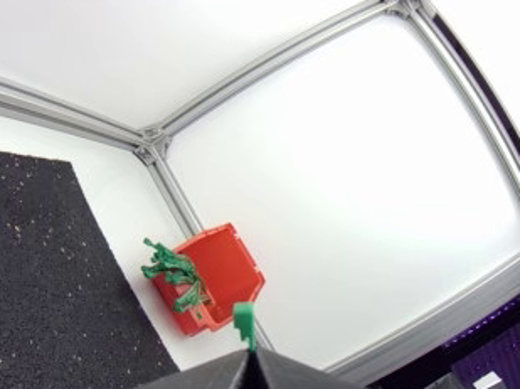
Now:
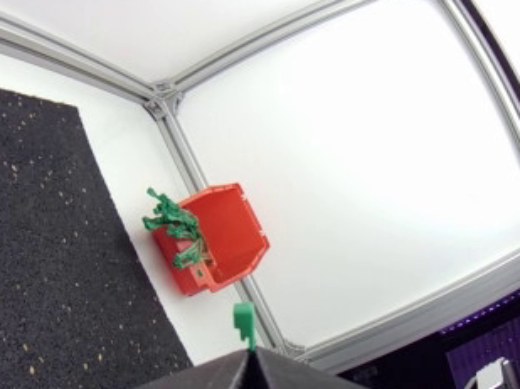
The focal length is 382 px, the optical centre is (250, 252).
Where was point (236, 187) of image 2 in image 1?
[229, 227]
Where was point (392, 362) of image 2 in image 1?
[399, 381]
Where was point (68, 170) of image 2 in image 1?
[67, 226]
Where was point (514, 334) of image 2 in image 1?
[517, 339]
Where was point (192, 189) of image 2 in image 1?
[187, 233]
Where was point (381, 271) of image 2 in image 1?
[375, 296]
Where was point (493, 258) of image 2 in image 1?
[485, 271]
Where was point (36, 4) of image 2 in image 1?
[23, 63]
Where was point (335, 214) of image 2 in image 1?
[327, 244]
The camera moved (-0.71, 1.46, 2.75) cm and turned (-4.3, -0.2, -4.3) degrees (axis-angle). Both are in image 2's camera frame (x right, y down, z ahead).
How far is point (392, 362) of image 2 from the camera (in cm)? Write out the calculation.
Same point in image 1: (399, 381)
Lens distortion: too large to triangulate
Estimated depth ≈ 215.8 cm
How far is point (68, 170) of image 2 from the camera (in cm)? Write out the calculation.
Same point in image 1: (67, 226)
Lens distortion: too large to triangulate
Estimated depth ≈ 43.0 cm
